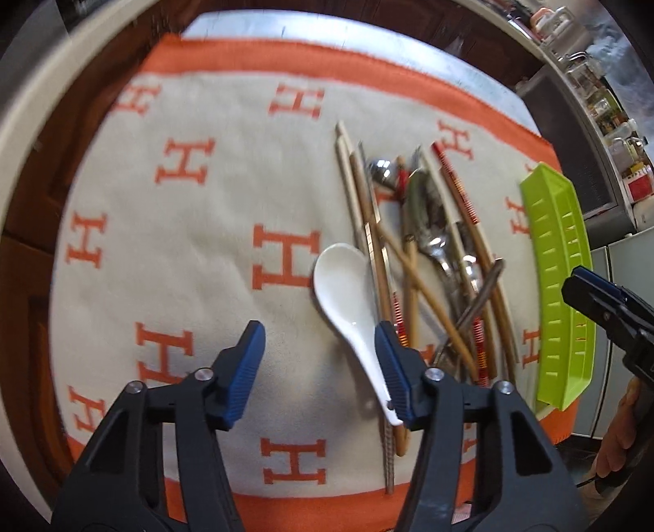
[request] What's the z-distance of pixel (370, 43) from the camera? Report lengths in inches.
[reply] Somewhere near 10.0 in.
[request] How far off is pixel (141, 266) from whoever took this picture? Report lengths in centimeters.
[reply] 14.0 cm, roughly.
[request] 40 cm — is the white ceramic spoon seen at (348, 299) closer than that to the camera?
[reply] yep
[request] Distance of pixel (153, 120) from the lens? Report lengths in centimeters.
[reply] 16.4 cm or so.
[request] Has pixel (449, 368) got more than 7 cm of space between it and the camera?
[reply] yep
